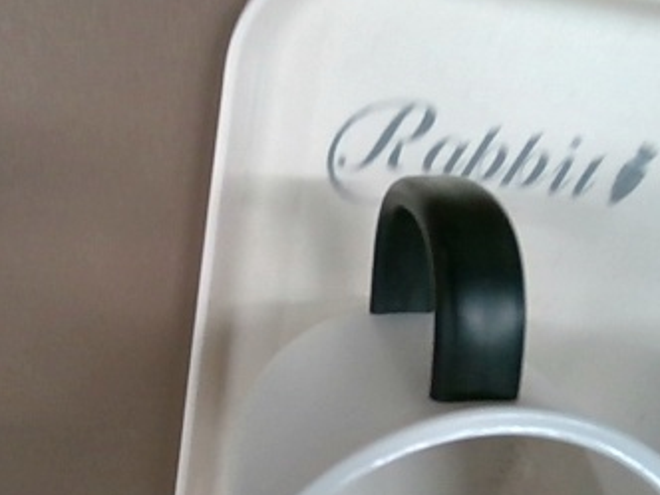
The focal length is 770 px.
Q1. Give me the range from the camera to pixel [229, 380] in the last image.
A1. 0.217 m.

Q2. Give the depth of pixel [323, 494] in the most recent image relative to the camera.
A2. 0.126 m.

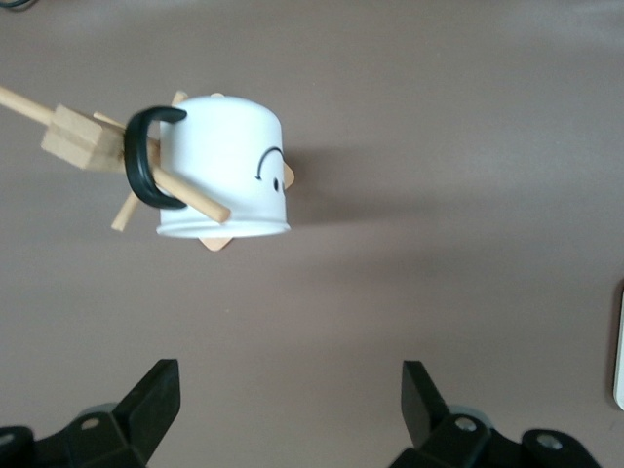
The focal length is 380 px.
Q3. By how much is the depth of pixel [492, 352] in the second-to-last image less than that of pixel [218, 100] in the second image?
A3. 0.138 m.

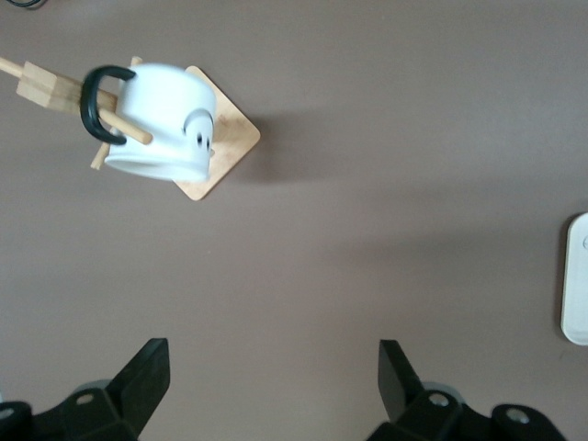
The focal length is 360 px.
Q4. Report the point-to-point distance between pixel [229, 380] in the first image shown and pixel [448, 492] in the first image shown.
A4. 0.068 m.

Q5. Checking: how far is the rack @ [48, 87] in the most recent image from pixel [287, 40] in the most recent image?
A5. 0.391 m.

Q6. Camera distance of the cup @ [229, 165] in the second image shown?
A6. 0.254 m.

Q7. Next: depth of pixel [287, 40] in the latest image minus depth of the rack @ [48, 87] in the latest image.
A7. 0.297 m.

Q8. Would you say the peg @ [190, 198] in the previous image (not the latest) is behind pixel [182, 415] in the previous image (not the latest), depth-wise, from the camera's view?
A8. No.

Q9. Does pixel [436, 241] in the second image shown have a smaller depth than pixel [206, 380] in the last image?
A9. Yes.

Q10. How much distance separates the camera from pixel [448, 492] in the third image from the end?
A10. 0.205 m.

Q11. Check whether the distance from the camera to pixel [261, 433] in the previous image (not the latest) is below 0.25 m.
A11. No.

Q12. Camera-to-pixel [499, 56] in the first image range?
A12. 0.205 m.

